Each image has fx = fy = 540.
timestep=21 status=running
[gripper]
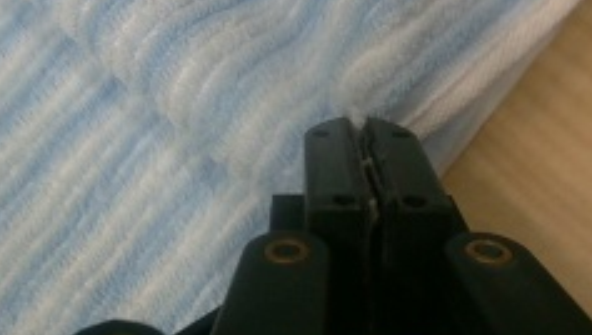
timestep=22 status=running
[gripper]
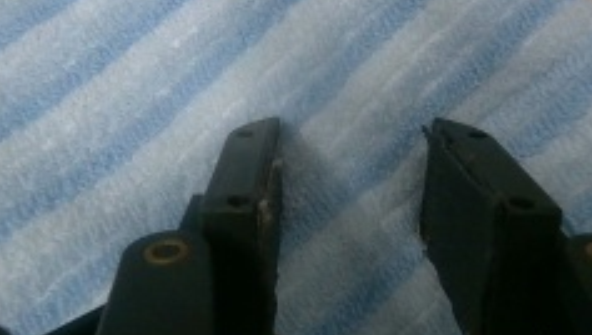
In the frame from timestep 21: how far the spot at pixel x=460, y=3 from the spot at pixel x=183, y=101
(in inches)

2.8 inches

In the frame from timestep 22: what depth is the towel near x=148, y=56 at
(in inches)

5.1 inches

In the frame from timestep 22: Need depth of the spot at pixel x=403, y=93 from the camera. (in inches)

4.6 inches

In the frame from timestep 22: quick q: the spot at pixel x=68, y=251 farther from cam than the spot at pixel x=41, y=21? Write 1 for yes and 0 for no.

0

